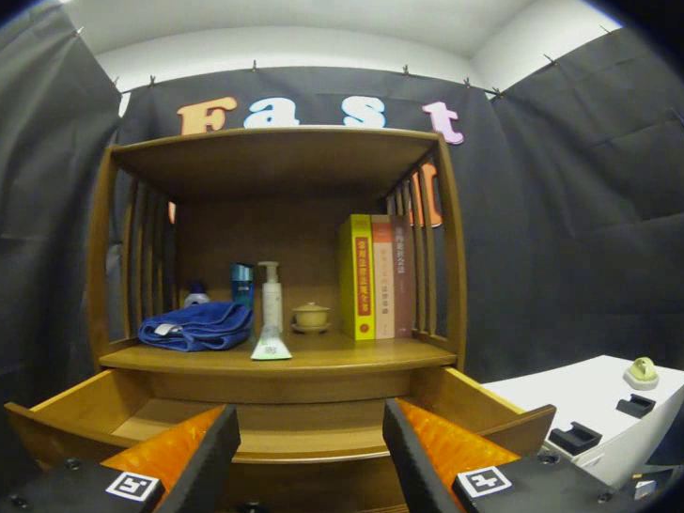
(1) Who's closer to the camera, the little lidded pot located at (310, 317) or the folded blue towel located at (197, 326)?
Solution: The folded blue towel, by the look of it.
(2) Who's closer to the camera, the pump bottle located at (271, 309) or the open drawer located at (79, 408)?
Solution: The open drawer, by the look of it.
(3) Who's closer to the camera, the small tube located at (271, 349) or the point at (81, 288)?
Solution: The small tube located at (271, 349), by the look of it.
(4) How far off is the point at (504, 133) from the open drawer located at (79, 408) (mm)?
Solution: ~1896 mm
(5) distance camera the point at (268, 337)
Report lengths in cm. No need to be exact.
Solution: 47 cm or so.
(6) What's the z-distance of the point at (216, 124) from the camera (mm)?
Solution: The depth is 1101 mm.
